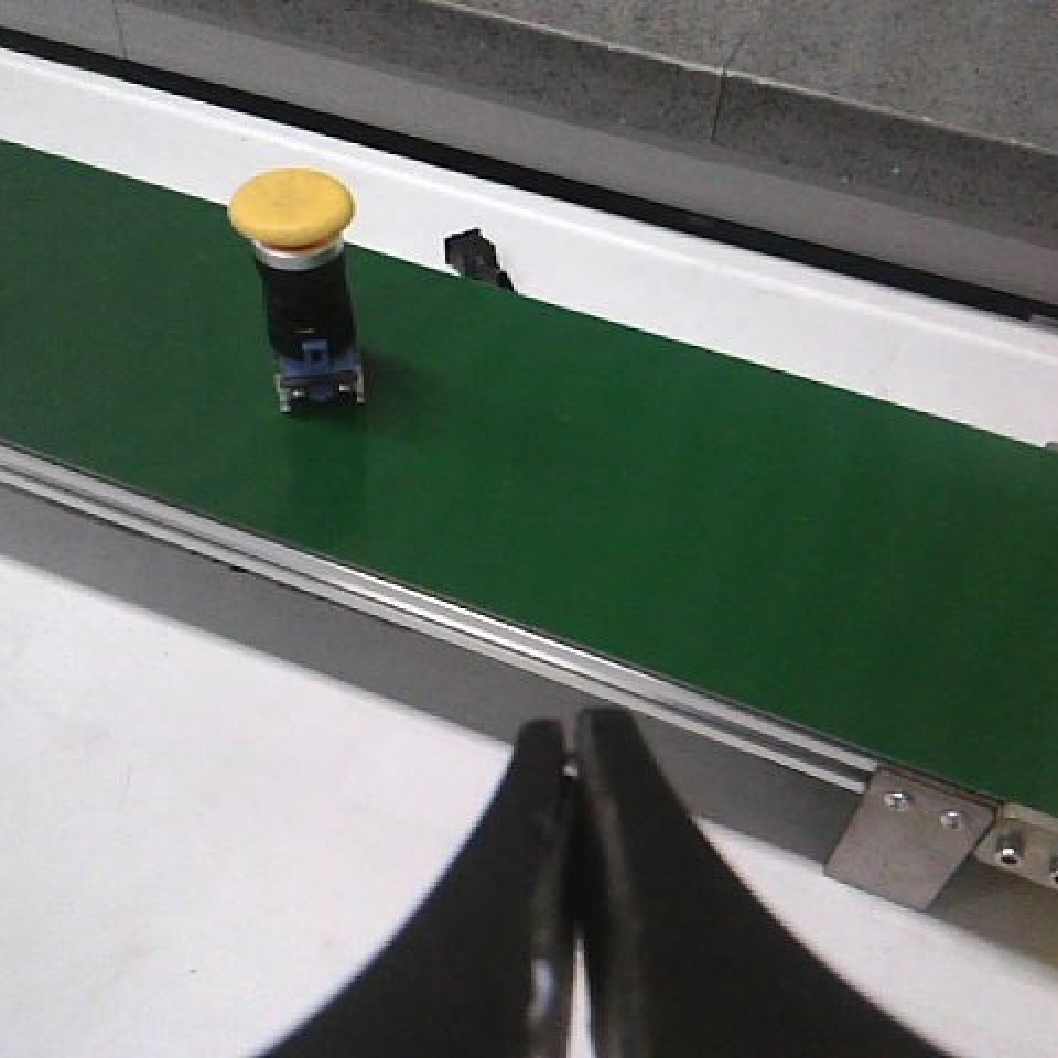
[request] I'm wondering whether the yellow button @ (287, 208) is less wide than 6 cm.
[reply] Yes.
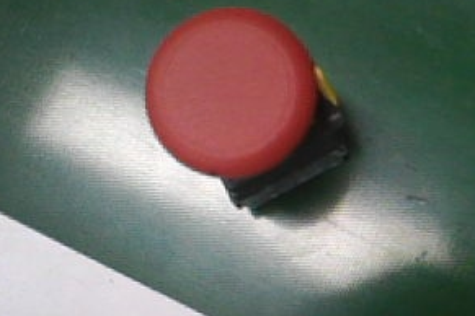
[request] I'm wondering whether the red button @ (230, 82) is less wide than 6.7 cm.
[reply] Yes.
